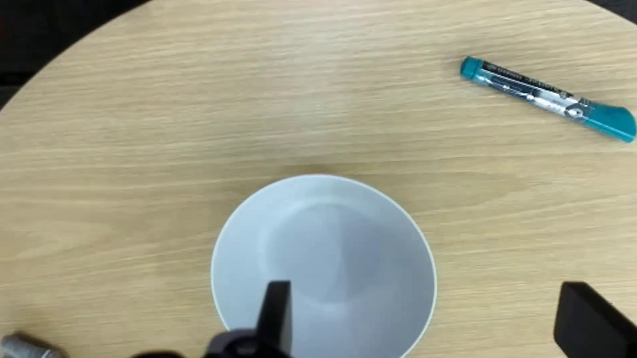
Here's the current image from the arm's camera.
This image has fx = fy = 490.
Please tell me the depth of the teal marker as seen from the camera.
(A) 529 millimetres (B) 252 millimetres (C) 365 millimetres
C
